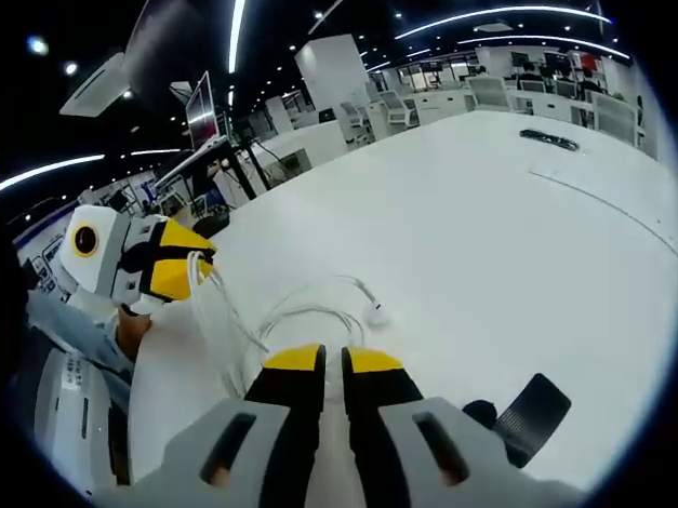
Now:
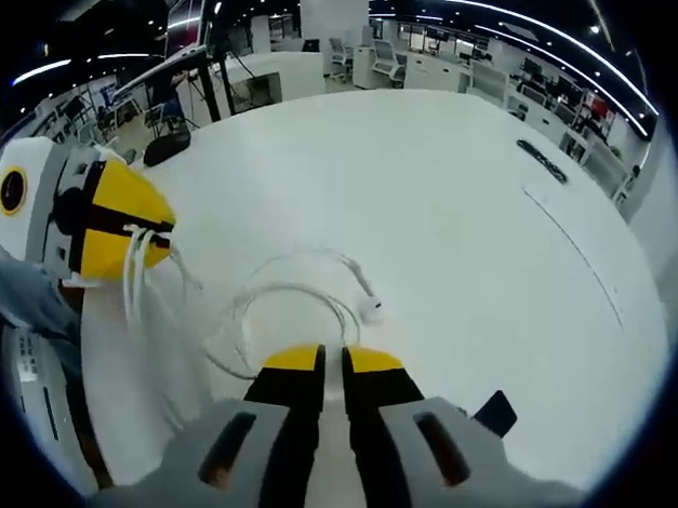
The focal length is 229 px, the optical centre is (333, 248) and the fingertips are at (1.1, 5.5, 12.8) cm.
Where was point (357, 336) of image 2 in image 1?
[361, 340]
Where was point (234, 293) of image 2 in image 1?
[260, 321]
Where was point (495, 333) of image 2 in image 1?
[520, 314]
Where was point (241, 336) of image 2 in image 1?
[264, 354]
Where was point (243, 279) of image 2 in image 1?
[270, 310]
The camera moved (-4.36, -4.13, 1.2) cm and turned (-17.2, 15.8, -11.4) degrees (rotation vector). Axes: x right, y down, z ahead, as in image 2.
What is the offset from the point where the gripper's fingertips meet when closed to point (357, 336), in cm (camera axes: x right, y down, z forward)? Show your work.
Match in image 1: (361, 340)
Lens distortion: small
Corrected for the turn = (361, 340) rotated by (17.2, -15.8, 11.4) degrees = (286, 265)
Parallax in x = 286 - 357 = -71 px
Pixels from centre = 286 - 333 = -47 px
Depth = (focal length × move right - pixels from centre × move ahead) / parallax = (229 × (-4.36) - (-47) × 1.2) / (-71) = (-998.44 - (-56.4)) / (-71) = -942.04 / (-71) = 13.3 cm
Right of the camera ≈ 1.5 cm
Down from the camera ≈ 5.5 cm
From the fingertips = (right, down, depth) - fingertips = (1.5, 5.5, 13.3) - (1.1, 5.5, 12.8) = (0.4, 0.0, 0.5) cm
Between the fingers? maybe
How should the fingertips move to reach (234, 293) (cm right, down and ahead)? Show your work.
Match in image 1: (260, 321)
Lens distortion: small
Corrected for the turn = (260, 321) rotated by (17.2, -15.8, 11.4) degrees = (179, 231)
Parallax in y = 231 - 293 = -62 px
Pixels from centre = 231 - 248 = -17 px
Depth = (focal length × move down - pixels from centre × move ahead) / parallax = (229 × (-4.13) - (-17) × 1.2) / (-62) = (-945.77 - (-20.4)) / (-62) = -925.37 / (-62) = 14.9 cm
Right of the camera ≈ -7.0 cm
Down from the camera ≈ 3.2 cm
From the fingertips = (right, down, depth) - fingertips = (-7.0, 3.2, 14.9) - (1.1, 5.5, 12.8) = (-8.1, -2.3, 2.1) cm
Between the fingers? no
